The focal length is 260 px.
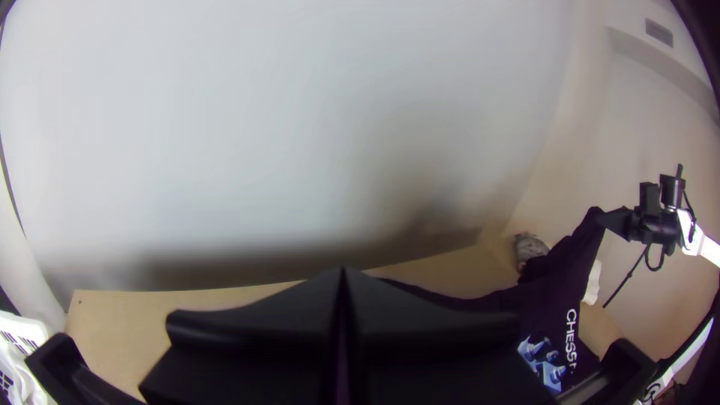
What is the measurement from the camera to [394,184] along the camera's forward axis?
2.117 ft

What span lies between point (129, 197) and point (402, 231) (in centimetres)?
73.2

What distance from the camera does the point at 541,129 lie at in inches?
30.79

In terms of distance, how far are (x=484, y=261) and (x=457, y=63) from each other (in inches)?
18.92

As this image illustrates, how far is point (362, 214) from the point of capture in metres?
0.660

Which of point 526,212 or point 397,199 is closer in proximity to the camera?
point 397,199

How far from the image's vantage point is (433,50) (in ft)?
1.515

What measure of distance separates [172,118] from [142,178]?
0.146 meters

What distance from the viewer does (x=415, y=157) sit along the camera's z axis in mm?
619

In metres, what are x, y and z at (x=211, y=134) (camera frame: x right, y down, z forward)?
(-0.243, -0.136, 0.425)

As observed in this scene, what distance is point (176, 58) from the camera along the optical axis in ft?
1.062

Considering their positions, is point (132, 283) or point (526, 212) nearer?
point (132, 283)

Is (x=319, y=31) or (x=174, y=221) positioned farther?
(x=174, y=221)

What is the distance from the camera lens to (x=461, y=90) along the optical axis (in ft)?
1.789

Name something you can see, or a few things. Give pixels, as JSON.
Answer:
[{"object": "t-shirt", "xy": [554, 315]}]

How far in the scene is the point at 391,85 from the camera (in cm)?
48.5

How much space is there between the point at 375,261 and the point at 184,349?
2.537ft

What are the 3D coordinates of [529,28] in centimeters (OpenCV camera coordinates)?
(58.4, -56.0, 49.5)
